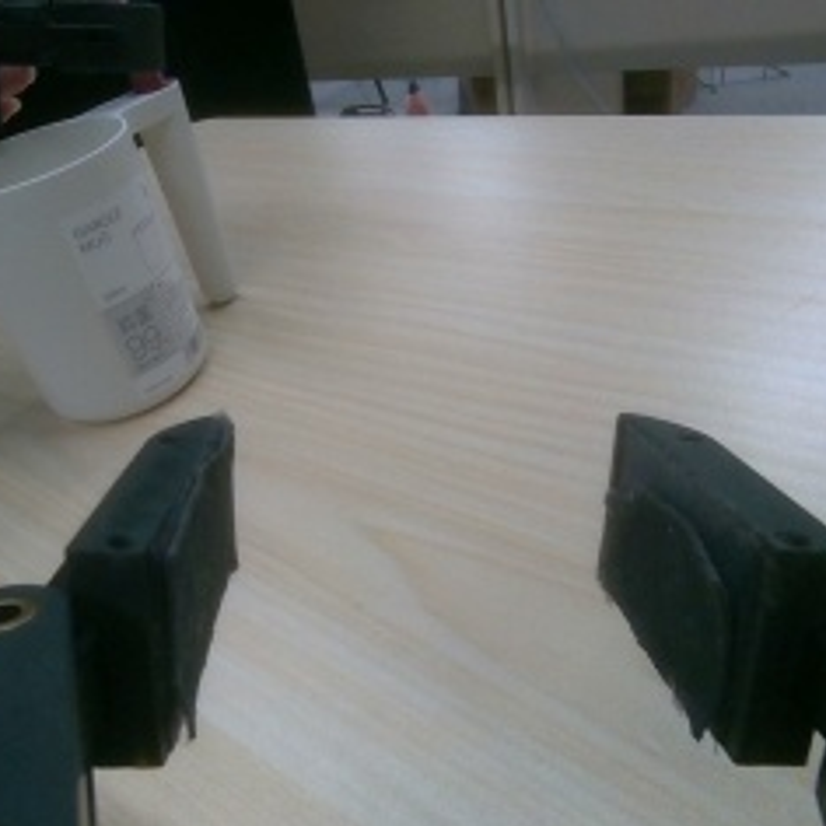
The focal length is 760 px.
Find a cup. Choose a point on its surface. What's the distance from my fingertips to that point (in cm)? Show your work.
Where the fingertips would meet: pixel (412, 464), depth ≈ 11.2 cm
Cup: pixel (47, 215), depth ≈ 24.2 cm
Ahead = object depth - fingertip depth = 24.2 - 11.2 = 13.0 cm
Right of the fingertips ≈ -10.6 cm
Down from the fingertips ≈ -7.2 cm
Total distance = √(ahead² + right² + down²) = √(13.0² + (-10.6)² + (-7.2)²) = 18.3 cm
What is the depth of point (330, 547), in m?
0.218
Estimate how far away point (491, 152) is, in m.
0.440
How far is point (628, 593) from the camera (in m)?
0.094
